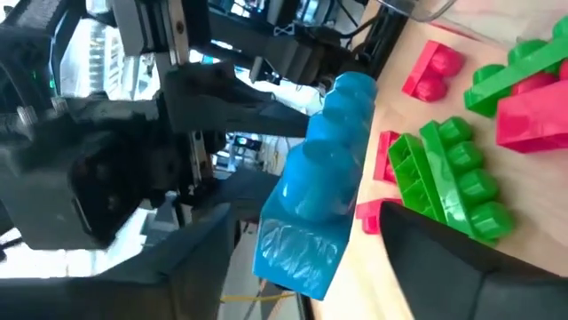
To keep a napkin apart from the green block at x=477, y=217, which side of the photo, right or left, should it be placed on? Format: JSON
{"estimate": "left"}
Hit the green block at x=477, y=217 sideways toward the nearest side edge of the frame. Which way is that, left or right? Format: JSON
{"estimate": "right"}
